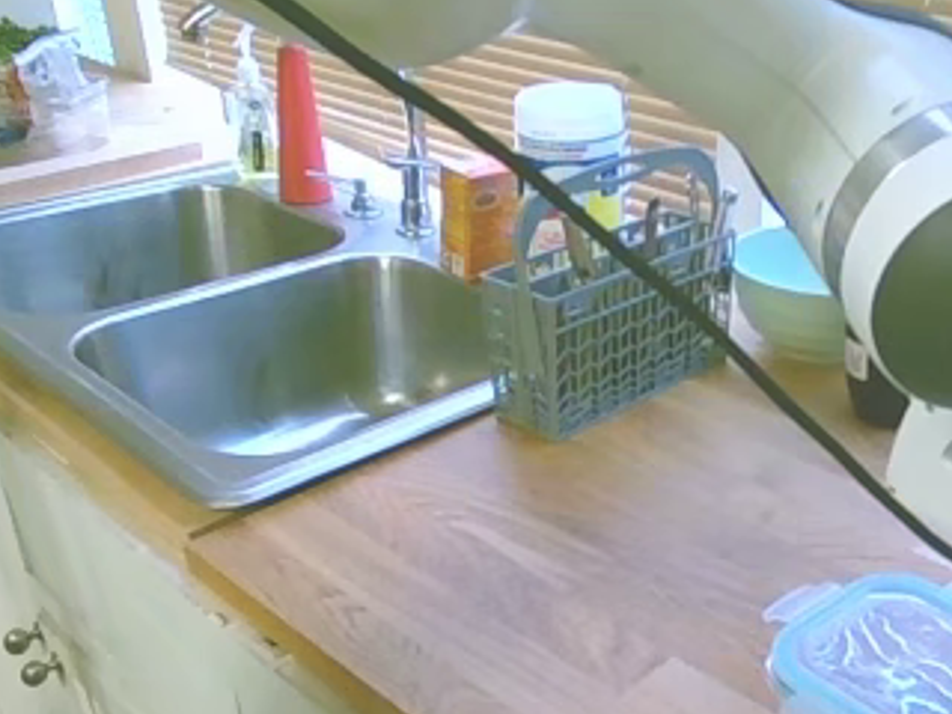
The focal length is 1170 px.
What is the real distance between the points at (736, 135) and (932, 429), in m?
0.165
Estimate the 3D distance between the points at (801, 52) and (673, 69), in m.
0.049
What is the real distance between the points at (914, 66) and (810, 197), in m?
0.056
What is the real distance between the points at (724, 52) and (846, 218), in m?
0.081
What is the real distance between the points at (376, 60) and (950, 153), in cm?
17.3
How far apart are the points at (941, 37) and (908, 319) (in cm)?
13.6
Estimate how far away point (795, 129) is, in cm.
43.0
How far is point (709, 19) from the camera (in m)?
0.402
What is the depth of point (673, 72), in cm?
41.3
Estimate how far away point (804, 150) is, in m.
0.421
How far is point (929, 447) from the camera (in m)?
0.532
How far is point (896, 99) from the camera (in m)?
0.393
